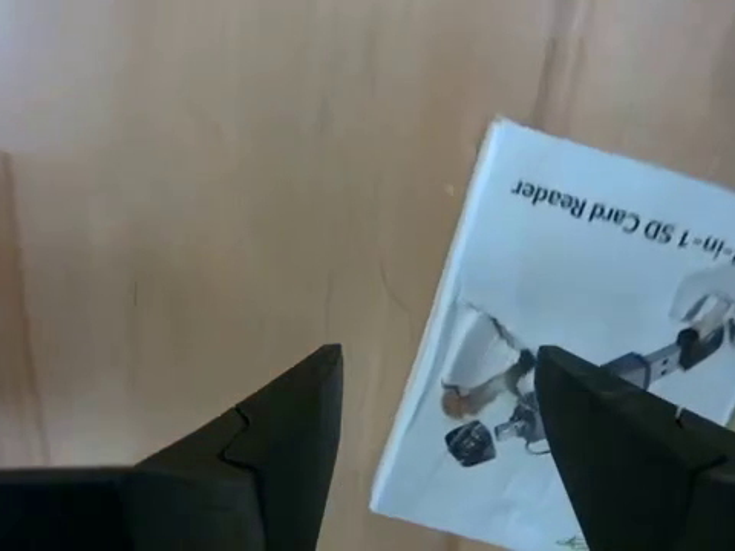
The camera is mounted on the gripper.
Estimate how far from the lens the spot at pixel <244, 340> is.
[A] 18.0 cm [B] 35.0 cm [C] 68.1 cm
A
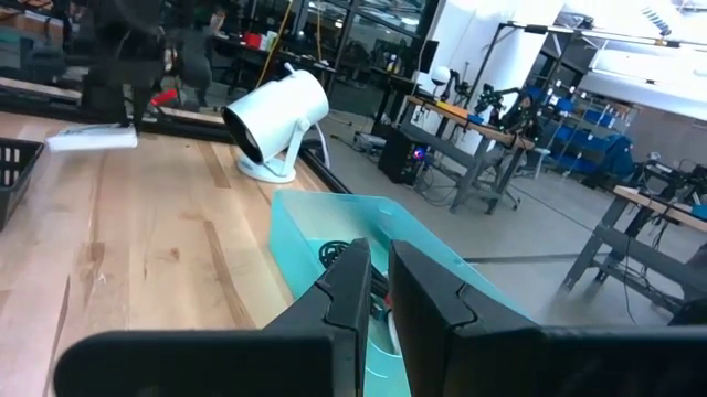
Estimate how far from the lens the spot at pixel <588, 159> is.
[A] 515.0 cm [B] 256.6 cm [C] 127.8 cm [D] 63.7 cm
A
